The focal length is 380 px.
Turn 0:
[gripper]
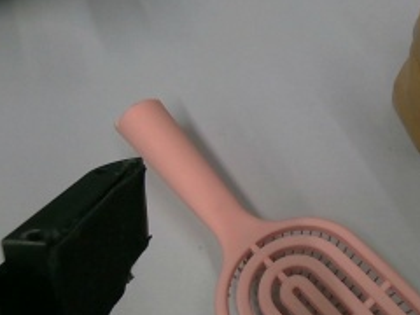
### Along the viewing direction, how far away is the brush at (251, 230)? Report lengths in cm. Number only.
18.7

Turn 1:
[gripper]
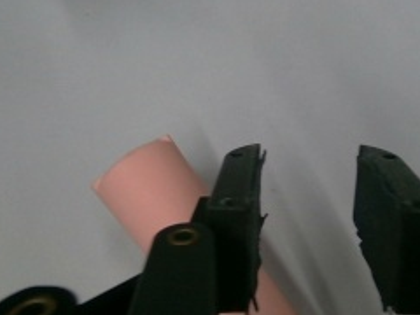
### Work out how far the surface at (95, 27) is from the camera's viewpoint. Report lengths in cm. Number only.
20.0

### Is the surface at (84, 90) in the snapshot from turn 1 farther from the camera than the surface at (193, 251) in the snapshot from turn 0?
no

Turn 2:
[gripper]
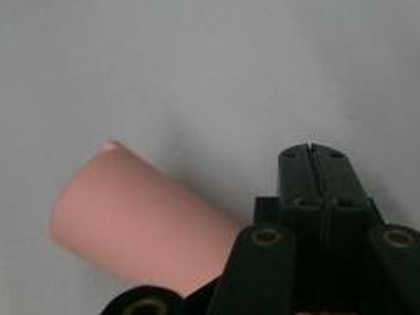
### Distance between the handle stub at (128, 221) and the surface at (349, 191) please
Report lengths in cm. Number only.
6.1

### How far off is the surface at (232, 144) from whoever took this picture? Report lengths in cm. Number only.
13.2

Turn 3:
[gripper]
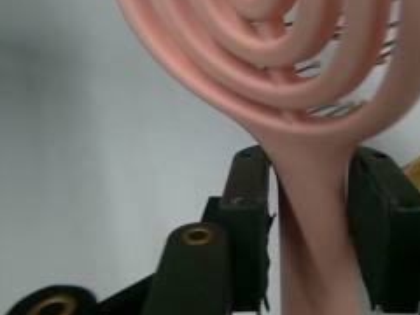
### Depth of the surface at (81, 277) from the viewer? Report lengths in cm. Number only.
24.8

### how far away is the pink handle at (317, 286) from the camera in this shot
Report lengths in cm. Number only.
8.2

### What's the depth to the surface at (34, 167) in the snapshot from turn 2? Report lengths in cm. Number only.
15.1

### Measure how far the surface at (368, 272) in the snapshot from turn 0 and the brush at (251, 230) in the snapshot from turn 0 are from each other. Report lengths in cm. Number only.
5.8

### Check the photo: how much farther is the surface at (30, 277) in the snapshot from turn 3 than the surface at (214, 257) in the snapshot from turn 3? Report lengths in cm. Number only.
18.7

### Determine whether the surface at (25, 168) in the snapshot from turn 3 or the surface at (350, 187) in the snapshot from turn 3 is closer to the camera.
surface at (350, 187) in the snapshot from turn 3

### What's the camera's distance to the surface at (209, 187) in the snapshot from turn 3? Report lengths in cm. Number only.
26.6

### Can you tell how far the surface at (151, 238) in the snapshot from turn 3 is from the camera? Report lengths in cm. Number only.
25.5

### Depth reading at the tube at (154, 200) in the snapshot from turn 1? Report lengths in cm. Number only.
12.1

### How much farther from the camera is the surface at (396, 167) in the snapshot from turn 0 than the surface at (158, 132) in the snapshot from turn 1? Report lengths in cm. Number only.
4.0

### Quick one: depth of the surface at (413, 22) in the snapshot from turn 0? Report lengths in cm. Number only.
25.7

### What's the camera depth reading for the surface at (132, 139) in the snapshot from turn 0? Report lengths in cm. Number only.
22.6

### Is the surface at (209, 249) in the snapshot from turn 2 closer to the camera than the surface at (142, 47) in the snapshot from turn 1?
yes

